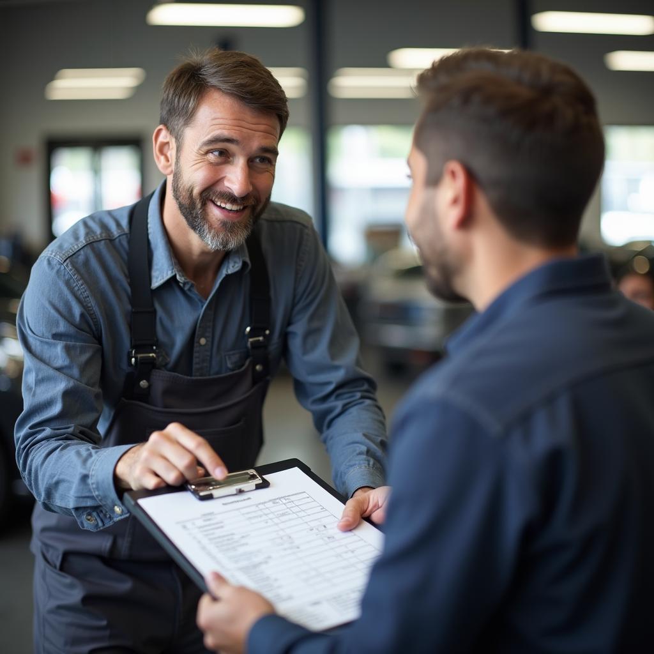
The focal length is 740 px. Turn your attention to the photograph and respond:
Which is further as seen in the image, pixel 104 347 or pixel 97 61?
pixel 97 61

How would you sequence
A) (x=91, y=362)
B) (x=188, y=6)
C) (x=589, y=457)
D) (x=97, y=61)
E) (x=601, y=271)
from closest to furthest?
(x=589, y=457)
(x=601, y=271)
(x=91, y=362)
(x=188, y=6)
(x=97, y=61)

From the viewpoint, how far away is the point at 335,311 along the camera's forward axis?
6.30 feet

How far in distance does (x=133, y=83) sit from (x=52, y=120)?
1662mm

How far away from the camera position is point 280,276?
74.3 inches

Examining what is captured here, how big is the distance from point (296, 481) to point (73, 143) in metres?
12.8

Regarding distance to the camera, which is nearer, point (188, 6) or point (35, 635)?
point (35, 635)

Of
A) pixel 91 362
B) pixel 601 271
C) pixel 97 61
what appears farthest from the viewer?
pixel 97 61

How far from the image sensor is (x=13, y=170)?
1300cm

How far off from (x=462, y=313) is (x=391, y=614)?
18.2ft

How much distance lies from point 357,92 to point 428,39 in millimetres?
1257

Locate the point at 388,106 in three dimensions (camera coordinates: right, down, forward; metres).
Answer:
(0.95, -3.40, 11.34)

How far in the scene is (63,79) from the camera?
41.1 ft

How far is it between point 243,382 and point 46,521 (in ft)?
1.82

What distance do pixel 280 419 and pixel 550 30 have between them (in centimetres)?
683

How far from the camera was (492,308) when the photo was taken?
2.94 feet

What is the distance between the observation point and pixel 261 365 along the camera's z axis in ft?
6.04

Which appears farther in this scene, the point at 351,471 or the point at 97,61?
the point at 97,61

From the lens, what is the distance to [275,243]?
75.9 inches

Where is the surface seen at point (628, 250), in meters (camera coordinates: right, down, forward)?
(3.46, -0.88, 8.46)

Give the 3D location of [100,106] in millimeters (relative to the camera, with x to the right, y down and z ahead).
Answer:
(-3949, -3849, 12828)

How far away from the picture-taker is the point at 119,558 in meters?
1.65

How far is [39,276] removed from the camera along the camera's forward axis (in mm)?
1594
